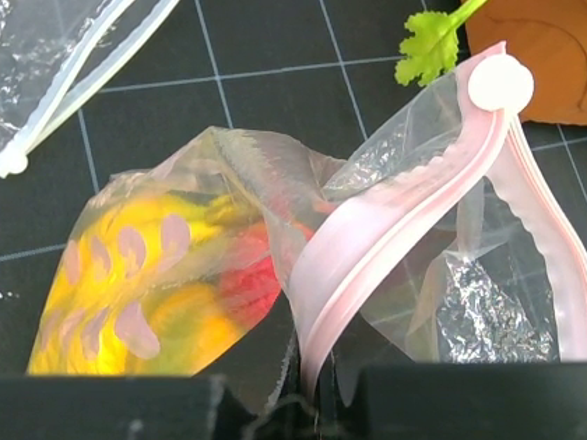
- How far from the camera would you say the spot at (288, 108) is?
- about 44.2 cm
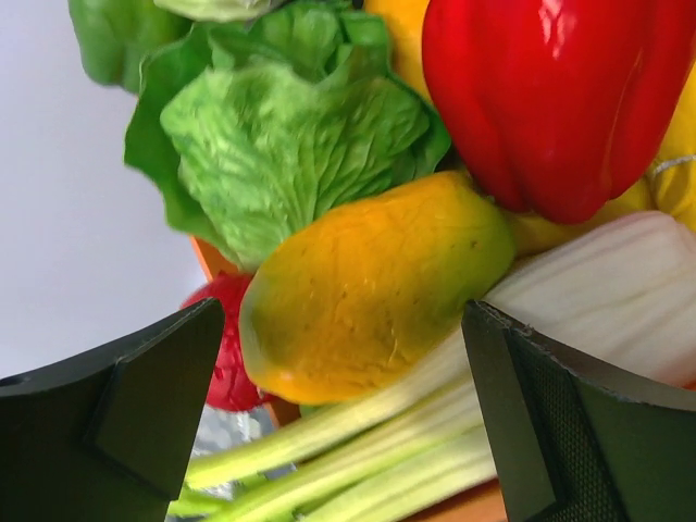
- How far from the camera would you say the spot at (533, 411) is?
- about 9.5 cm
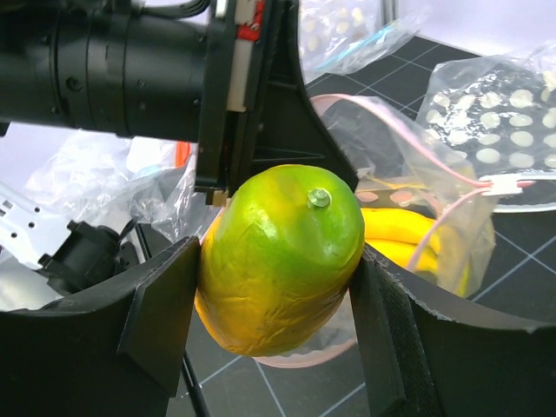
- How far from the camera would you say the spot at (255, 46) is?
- about 13.2 cm
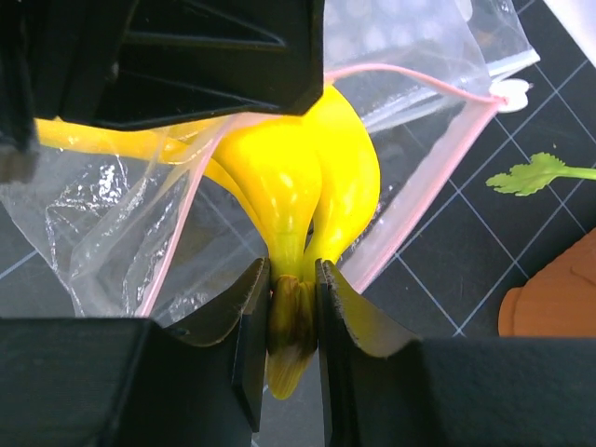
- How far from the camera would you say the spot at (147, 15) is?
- about 6.6 cm
